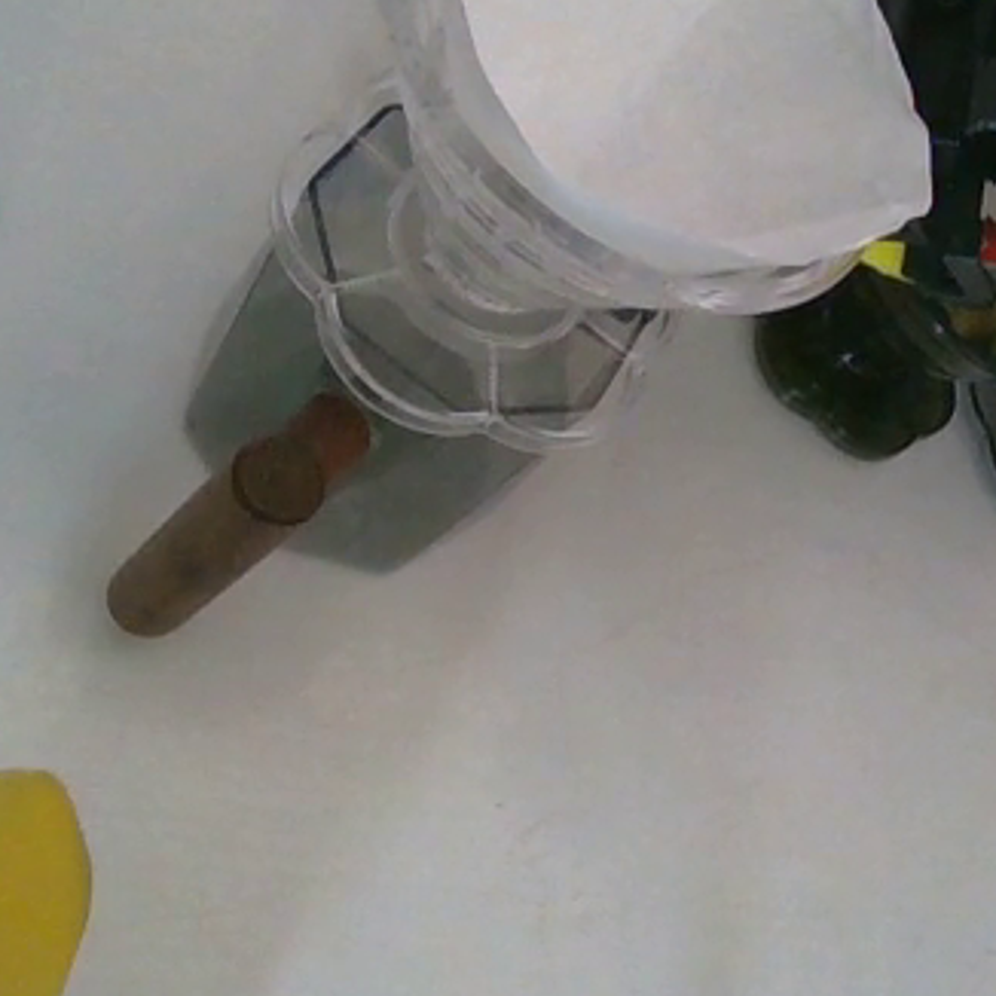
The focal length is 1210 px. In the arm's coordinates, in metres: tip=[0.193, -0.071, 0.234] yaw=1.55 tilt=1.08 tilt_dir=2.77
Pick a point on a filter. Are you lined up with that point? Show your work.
Filter: pixel (649, 41)
Where the gripper would land if lowered vertically: (133, 993)
Error right in the picture ≈ 0.021 m
Error up in the picture ≈ 0.131 m
Picture right, in the arm's axes = (cos(yaw), sin(yaw)) = (cos(1.55), sin(1.55)) = (0.021, 1.000)
Picture up, in the arm's axes = (-sin(yaw), cos(yaw)) = (-1.000, 0.021)
Move = error right · picture right + error up · picture up = 0.021 · (0.021, 1.000) + 0.131 · (-1.000, 0.021) = (-0.131, 0.024) m
New position = tip + move = (0.193, -0.071) + (-0.131, 0.024) = (0.062, -0.047) m
Length of the move = √((-0.131)² + 0.024²) = 0.133 m
Lined up (within 0.02 m)? 0.133 ≥ 0.02, so no
